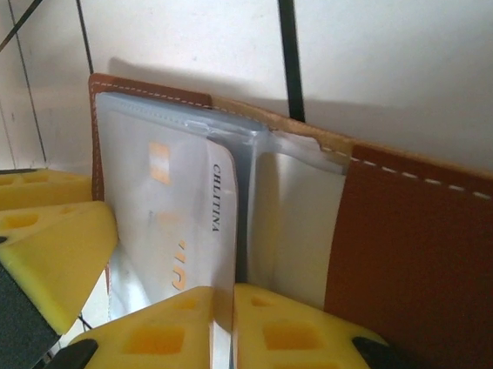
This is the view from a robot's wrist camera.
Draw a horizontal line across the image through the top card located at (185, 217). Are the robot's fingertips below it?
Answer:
Yes.
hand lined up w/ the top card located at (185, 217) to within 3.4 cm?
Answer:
yes
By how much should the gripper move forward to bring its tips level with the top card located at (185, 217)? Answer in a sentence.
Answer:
The fingertips would come level with the top card located at (185, 217) after a forward move of 10 mm.
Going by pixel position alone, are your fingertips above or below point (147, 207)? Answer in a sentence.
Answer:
In the shot, the fingertips are below point (147, 207).
